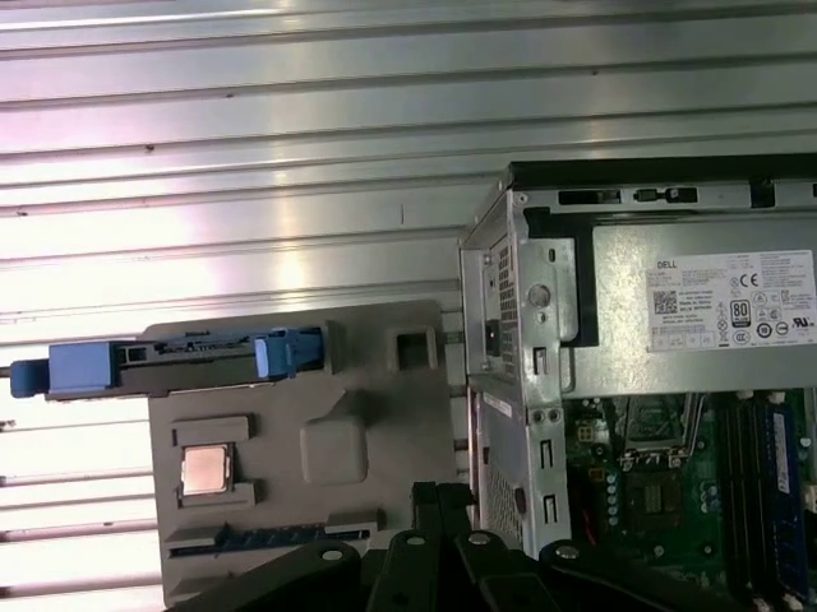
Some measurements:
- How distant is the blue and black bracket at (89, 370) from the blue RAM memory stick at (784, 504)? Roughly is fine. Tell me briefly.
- Estimated: 43 cm.
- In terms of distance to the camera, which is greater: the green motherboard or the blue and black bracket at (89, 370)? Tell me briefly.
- My answer is the green motherboard.
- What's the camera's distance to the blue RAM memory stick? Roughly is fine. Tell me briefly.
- The blue RAM memory stick sits about 34 cm away.
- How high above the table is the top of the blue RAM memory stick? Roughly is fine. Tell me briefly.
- It reaches 5 cm.
